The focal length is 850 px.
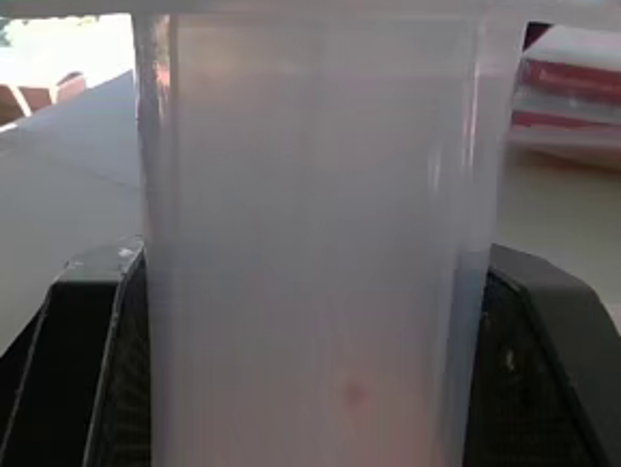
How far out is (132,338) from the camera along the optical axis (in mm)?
78

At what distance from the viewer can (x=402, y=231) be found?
0.079m

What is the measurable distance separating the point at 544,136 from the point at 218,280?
43.0 centimetres

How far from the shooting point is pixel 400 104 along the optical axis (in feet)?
0.247

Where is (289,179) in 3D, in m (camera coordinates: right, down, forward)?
(-0.002, -0.005, 0.077)

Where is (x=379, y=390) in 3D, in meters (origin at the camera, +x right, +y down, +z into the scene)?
(0.006, 0.015, 0.083)

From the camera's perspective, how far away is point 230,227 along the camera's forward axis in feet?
0.262

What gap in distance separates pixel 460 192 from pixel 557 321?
0.014m

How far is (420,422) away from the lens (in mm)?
84

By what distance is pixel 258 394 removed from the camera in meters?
0.084

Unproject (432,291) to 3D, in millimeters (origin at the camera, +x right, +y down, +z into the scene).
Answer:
(11, 5, 81)

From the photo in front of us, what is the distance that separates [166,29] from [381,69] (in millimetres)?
20

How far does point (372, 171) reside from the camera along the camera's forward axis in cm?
7.7

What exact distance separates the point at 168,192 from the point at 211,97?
0.034 ft

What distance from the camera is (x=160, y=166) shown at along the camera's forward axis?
81 millimetres

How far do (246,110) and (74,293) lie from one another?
0.023m

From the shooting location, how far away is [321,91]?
75mm
